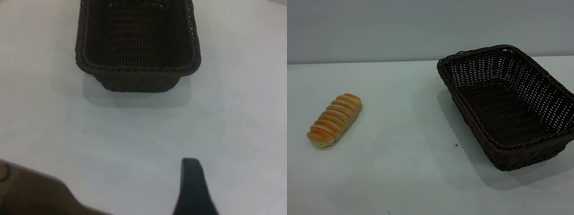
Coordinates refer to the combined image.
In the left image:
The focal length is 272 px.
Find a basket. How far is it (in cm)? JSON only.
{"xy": [139, 44], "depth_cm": 56.4}
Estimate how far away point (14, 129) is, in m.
0.455
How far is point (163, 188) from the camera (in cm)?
42.3
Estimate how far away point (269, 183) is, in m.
0.440
